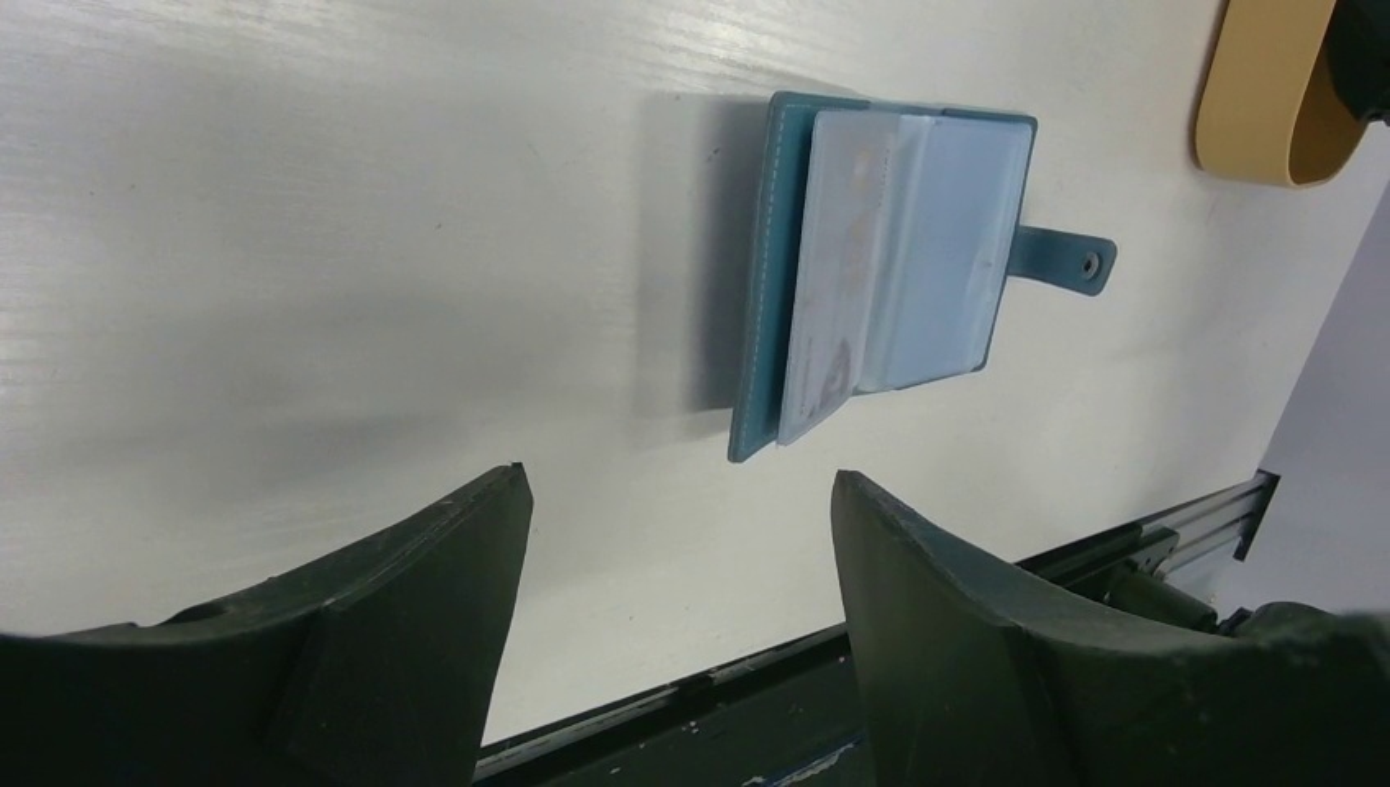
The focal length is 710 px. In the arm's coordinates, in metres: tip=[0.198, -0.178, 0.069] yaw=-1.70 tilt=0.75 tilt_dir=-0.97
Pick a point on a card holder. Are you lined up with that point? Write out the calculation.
Card holder: at (890, 238)
Where the gripper would land, going straight down: (558, 382)
Error right in the picture ≈ 0.120 m
Error up in the picture ≈ 0.028 m
Picture right, in the arm's axes = (cos(yaw), sin(yaw)) = (cos(-1.70), sin(-1.70)) = (-0.129, -0.992)
Picture up, in the arm's axes = (-sin(yaw), cos(yaw)) = (0.992, -0.129)
Move = error right × picture right + error up × picture up = 0.120 × (-0.129, -0.992) + 0.028 × (0.992, -0.129) = (0.012, -0.123) m
Goal = tip + move = (0.198, -0.178) + (0.012, -0.123) = (0.210, -0.301) m
Distance to move = √(0.012² + (-0.123)²) = 0.124 m
Lined up (within 0.02 m)? 0.124 ≥ 0.02, so no
